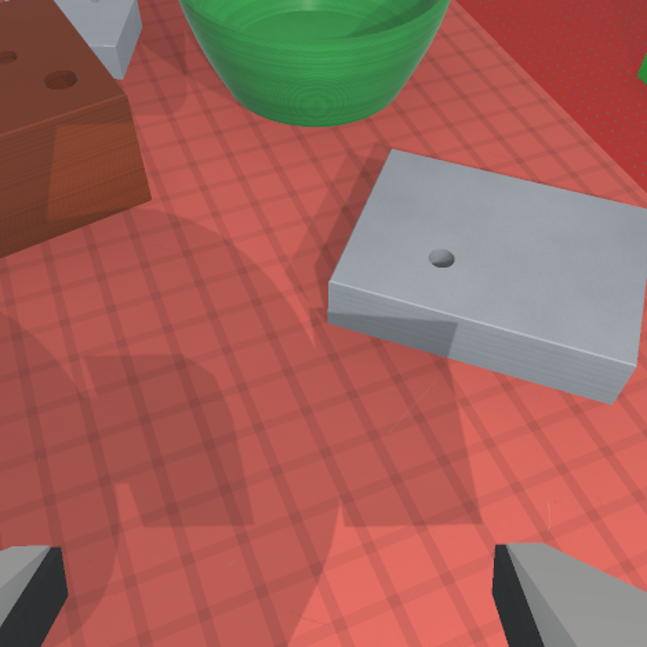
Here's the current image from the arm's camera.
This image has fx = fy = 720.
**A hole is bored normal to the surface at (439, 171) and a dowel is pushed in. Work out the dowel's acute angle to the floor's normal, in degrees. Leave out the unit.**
0

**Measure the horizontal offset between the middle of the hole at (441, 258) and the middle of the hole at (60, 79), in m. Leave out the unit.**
0.151

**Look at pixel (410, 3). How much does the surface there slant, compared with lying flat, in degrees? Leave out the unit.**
69

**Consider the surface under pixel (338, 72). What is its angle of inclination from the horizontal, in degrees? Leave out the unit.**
74

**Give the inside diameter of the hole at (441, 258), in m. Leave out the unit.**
0.009

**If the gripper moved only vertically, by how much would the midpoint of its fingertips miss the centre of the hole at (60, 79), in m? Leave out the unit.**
0.212

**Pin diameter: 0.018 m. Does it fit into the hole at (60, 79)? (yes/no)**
No.

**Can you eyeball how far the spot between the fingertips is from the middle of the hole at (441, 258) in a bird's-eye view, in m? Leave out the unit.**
0.141

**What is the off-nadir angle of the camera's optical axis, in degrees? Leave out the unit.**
38

